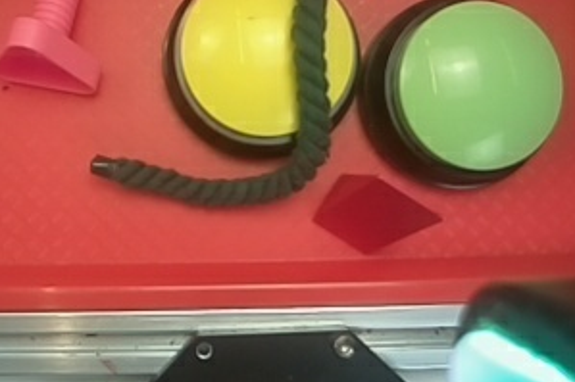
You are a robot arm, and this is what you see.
Prompt: Should a person facing the camera turn left to look at the green button at (477,85)?
Response: Yes.

Prompt: If paper is unrolled rightward across the image from beyond both, which of the green button at (477,85) or the yellow button at (264,48) vanishes under it first?
Response: The yellow button.

